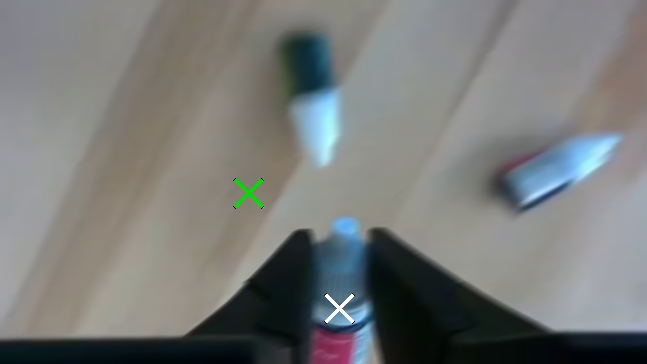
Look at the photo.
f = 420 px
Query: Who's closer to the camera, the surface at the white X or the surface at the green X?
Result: the surface at the white X
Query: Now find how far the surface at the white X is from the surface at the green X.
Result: ~78 mm
